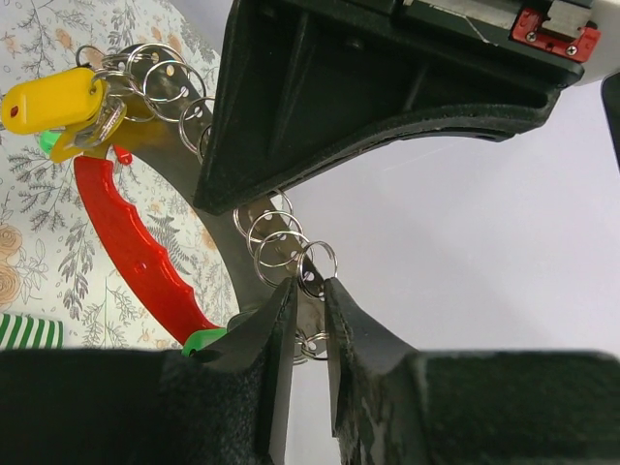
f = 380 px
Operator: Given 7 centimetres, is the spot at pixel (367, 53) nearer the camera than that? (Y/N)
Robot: N
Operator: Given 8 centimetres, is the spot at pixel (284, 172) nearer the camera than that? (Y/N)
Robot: N
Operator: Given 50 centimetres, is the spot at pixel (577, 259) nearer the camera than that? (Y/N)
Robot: N
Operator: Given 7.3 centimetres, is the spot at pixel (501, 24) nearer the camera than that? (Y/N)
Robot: N
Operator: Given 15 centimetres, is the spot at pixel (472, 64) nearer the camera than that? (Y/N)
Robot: Y
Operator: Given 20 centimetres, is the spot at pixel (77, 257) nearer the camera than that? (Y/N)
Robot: N
